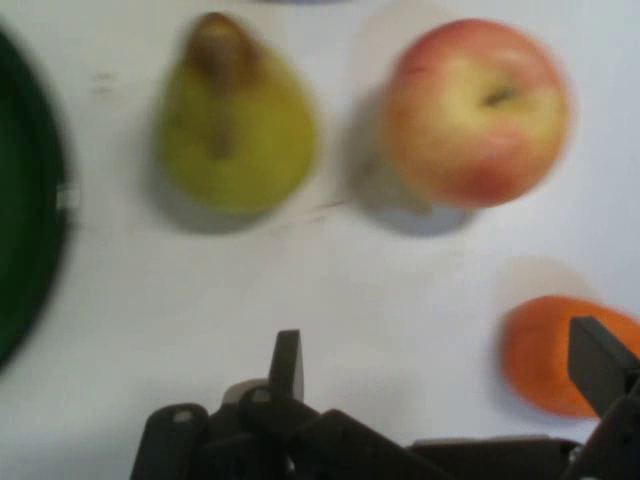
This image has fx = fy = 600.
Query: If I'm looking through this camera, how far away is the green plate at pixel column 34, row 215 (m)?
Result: Approximately 0.277 metres.
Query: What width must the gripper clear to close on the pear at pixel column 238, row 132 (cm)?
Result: My estimate is 6.7 centimetres.
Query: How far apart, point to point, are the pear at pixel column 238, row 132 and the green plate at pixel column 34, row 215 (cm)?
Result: ~11.3 centimetres
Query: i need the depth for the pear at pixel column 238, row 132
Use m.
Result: I'd say 0.231 metres.
